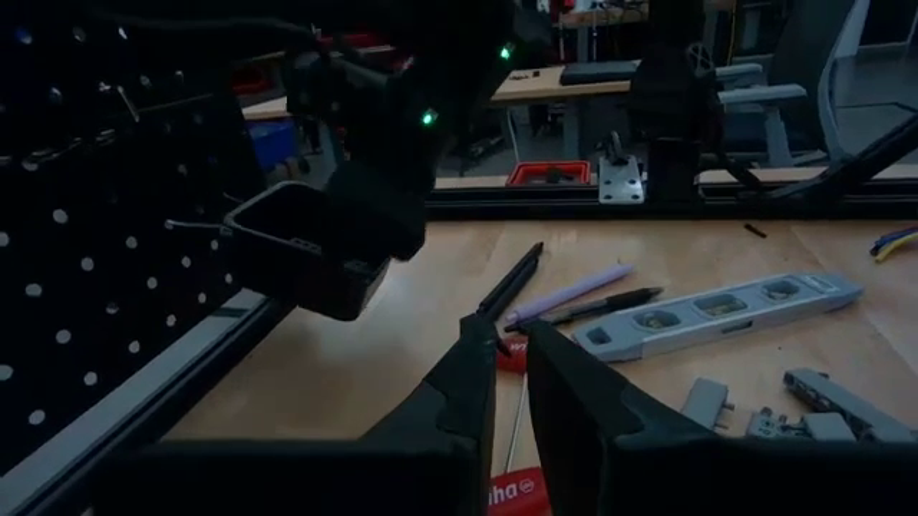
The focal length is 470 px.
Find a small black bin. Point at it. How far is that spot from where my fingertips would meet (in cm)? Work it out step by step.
Where the fingertips would meet: pixel (505, 343), depth ~ 11.0 cm
Small black bin: pixel (301, 260), depth ~ 31.9 cm
Forward = object depth - fingertip depth = 31.9 - 11.0 = 20.9 cm
Right of the fingertips ~ -12.1 cm
Down from the fingertips ~ -2.1 cm
Straight-line distance = sqrt(forward**2 + right**2 + down**2) = sqrt(20.9**2 + (-12.1)**2 + (-2.1)**2) = 24.2 cm
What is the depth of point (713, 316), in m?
0.341
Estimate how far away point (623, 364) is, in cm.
32.7
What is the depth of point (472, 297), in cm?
43.5
